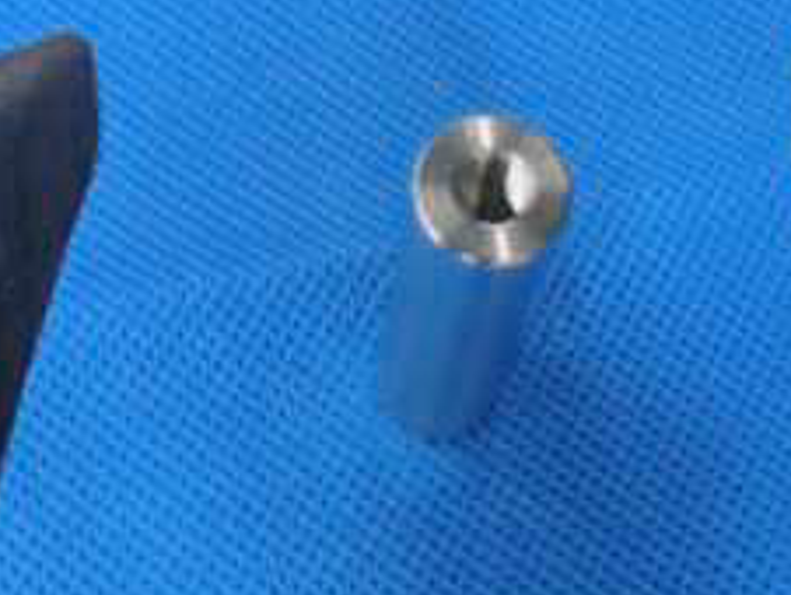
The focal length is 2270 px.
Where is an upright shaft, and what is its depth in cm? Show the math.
Location: (474, 271)
Endpoints: (400, 264), (533, 293)
Apparent size = √((533 - 400)² + (293 - 264)²) = 136 px
Actual size ≈ 1.1 cm
Depth = focal length × actual size / apparent size = 2270 × 1.1 / 136 = 18.4 cm
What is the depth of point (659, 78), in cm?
23.5
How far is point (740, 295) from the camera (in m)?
0.224
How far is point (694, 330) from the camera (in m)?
0.221
